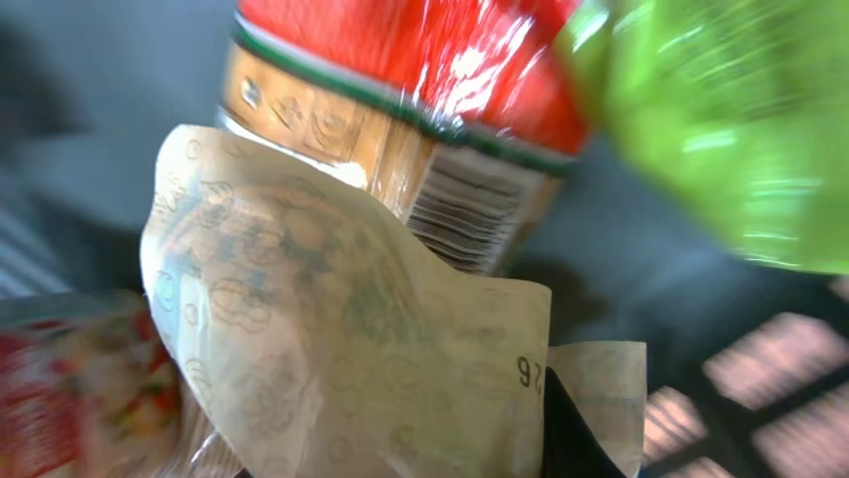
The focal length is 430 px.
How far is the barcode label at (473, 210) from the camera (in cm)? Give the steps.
Real size ~ 2.5 cm
Edge pixels: (419, 188), (518, 229)
Size in pixels = sqrt((518 - 419)**2 + (229 - 188)**2) = 107 px
Depth = focal length * real size / size in pixels = 430 * 2.5 / 107 = 10.0 cm
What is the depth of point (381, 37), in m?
0.09
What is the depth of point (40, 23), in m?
0.13
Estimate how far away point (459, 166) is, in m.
0.10
